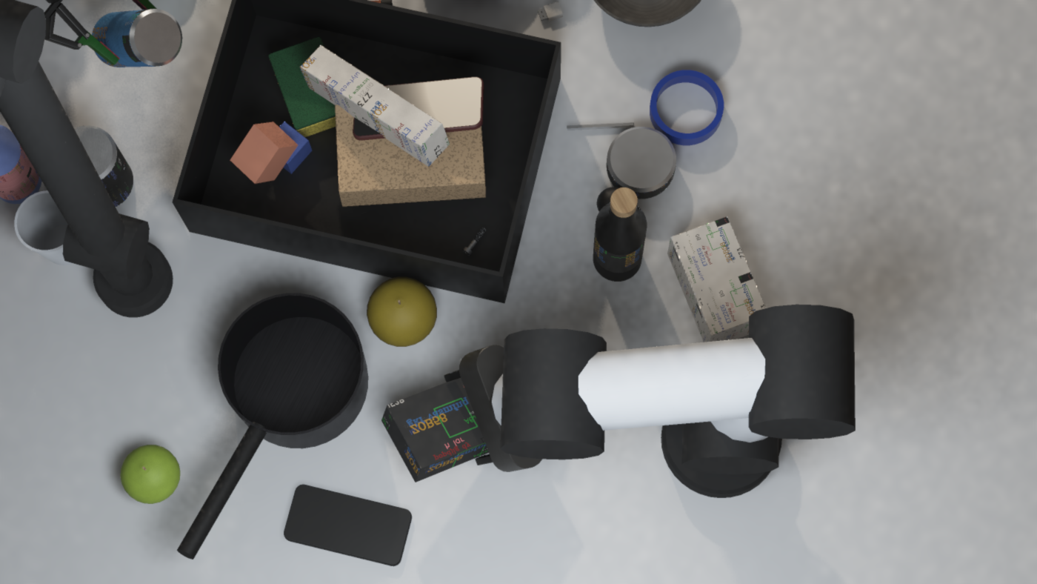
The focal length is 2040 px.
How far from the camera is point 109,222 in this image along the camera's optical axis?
2233mm

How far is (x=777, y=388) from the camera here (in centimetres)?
203.7

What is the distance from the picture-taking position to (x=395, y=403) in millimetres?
2336

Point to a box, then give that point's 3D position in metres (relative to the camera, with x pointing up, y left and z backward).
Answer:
[715,280], at (0.014, -0.234, -2.413)

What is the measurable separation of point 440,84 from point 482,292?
0.836 ft

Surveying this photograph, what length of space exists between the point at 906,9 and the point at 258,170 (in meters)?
0.839

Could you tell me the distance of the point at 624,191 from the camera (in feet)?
7.471

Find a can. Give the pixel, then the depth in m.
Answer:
(139, 37), 2.344 m

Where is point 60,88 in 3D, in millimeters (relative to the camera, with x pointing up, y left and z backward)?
(256, 576, -2566)

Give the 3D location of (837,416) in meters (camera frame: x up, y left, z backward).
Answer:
(-0.124, -0.317, -2.029)

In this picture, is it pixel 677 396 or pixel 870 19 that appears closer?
pixel 677 396

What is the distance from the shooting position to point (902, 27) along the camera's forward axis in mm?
2572

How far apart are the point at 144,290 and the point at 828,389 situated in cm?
87.8

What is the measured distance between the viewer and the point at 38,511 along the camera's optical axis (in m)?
2.426

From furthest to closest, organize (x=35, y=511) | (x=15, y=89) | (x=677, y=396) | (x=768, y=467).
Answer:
(x=35, y=511)
(x=768, y=467)
(x=677, y=396)
(x=15, y=89)

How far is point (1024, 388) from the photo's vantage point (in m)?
2.447

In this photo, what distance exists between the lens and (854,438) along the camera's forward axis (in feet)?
7.986

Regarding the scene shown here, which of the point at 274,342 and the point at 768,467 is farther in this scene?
the point at 274,342

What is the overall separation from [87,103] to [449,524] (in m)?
0.703
